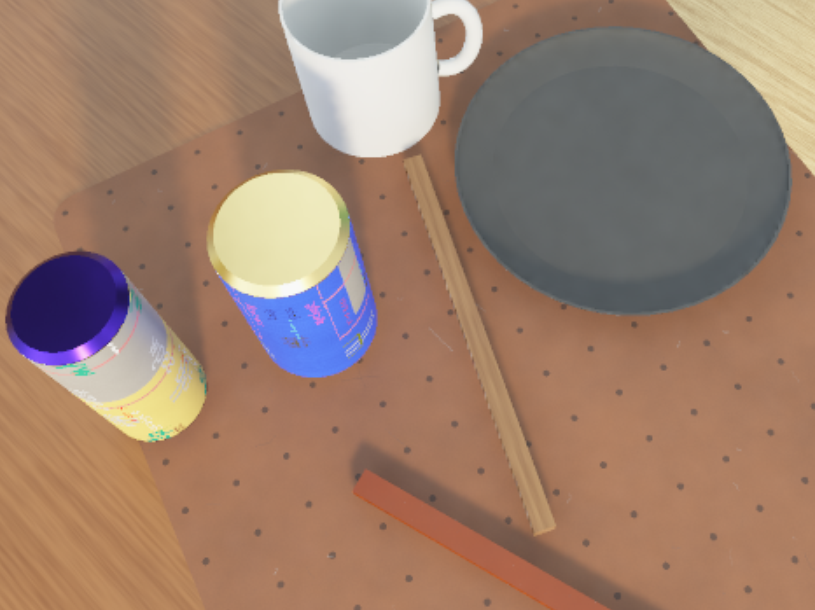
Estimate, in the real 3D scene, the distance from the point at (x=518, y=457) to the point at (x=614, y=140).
20.6 centimetres
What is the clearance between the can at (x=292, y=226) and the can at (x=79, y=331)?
3.5 centimetres
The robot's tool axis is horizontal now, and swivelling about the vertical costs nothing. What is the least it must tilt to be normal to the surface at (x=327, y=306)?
0°
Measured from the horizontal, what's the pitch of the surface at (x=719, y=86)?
22°
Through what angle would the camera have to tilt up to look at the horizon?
67°
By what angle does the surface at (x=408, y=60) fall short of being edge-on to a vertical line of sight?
0°
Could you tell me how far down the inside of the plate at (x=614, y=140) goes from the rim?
1.2 centimetres
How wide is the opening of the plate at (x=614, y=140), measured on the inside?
19.6 centimetres
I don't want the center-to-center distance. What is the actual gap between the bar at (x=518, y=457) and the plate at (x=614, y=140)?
1.3 centimetres
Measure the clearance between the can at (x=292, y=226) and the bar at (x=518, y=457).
4.2 centimetres
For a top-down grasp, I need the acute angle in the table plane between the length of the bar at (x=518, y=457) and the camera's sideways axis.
73°
